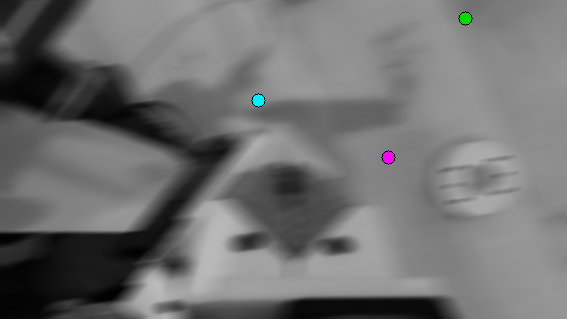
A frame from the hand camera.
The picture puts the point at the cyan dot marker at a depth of 387 millimeters.
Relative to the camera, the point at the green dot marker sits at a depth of 368 millimeters.
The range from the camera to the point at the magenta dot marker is 391 millimeters.
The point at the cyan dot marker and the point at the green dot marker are 255 millimeters apart.
